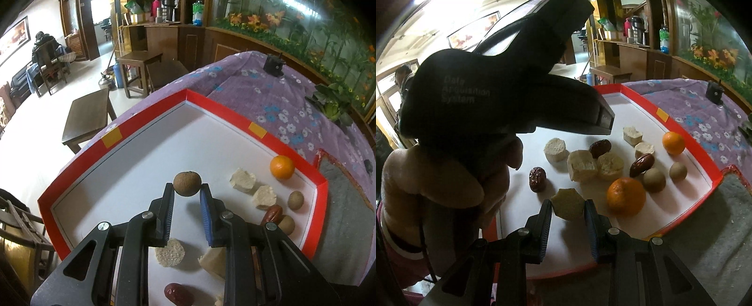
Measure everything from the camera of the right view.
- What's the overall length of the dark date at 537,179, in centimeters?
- About 2.8 centimeters, I think.
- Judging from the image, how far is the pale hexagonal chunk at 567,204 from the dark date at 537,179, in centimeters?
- That's roughly 4.4 centimeters.
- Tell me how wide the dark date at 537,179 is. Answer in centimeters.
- Just about 1.9 centimeters.
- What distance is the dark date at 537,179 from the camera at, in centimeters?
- Close to 14.5 centimeters.
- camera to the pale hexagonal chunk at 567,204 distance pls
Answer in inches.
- The camera is 4.6 inches from the pale hexagonal chunk at 567,204.
